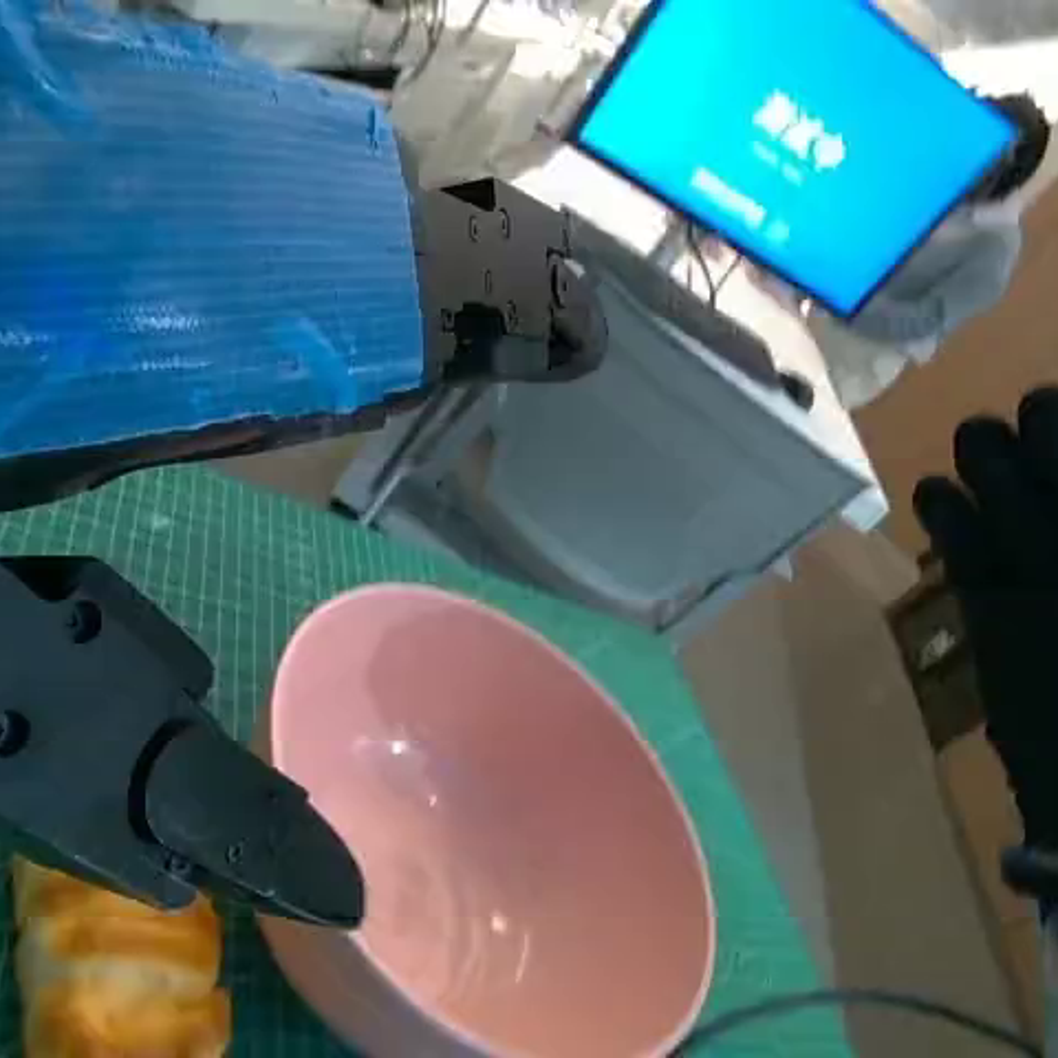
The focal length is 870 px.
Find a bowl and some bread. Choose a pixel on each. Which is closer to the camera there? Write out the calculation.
Bowl: at (512, 821), depth ≈ 40.0 cm
Bread: at (115, 975), depth ≈ 24.3 cm
Compare the depths: 24.3 < 40.0
Closer: bread
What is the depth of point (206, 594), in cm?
43.8
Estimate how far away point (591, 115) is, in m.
1.157
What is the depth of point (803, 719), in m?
2.334
